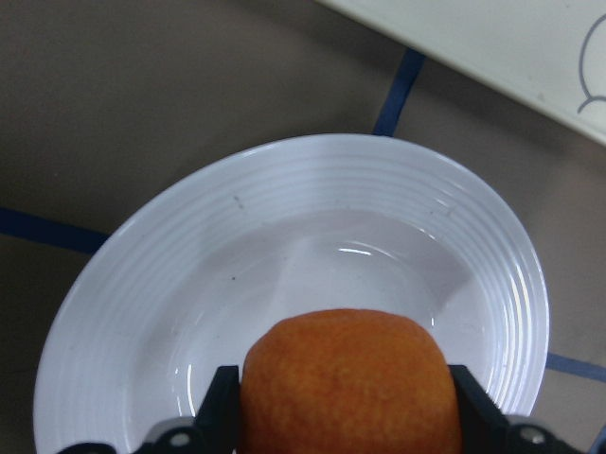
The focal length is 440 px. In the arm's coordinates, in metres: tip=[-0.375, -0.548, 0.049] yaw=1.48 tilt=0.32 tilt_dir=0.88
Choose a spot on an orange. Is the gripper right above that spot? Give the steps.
Orange: at (339, 380)
Going straight down, the gripper lands at: (301, 318)
Gap right in the picture ~ -0.011 m, after correcting for the viewing angle (in raw pixels, the point is right of the landing spot)
Gap up in the picture ~ 0.024 m, after correcting for the viewing angle (in raw pixels, the point is below the landing spot)
Picture right, in the arm's axes = (cos(yaw), sin(yaw)) = (cos(1.48), sin(1.48)) = (0.091, 0.996)
Picture up, in the arm's axes = (-sin(yaw), cos(yaw)) = (-0.996, 0.091)
Move = gap right * picture right + gap up * picture up = -0.011 * (0.091, 0.996) + 0.024 * (-0.996, 0.091) = (-0.025, -0.009) m
Target = tip + move = (-0.375, -0.548) + (-0.025, -0.009) = (-0.400, -0.557) m
Length of the move = sqrt((-0.025)**2 + (-0.009)**2) = 0.027 m
Lined up (within 0.02 m)? 0.027 >= 0.02, so no
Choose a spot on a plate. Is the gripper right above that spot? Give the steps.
Plate: at (301, 224)
Going straight down, the gripper lands at: (301, 318)
Gap right in the picture ~ -0.005 m
Gap up in the picture ~ 0.053 m
Picture right, in the arm's axes = (cos(yaw), sin(yaw)) = (cos(1.48), sin(1.48)) = (0.091, 0.996)
Picture up, in the arm's axes = (-sin(yaw), cos(yaw)) = (-0.996, 0.091)
Move = gap right * picture right + gap up * picture up = -0.005 * (0.091, 0.996) + 0.053 * (-0.996, 0.091) = (-0.053, 0.000) m
Target = tip + move = (-0.375, -0.548) + (-0.053, 0.000) = (-0.428, -0.548) m
Length of the move = sqrt((-0.053)**2 + 0.000**2) = 0.053 m
Lined up (within 0.02 m)? 0.053 >= 0.02, so no
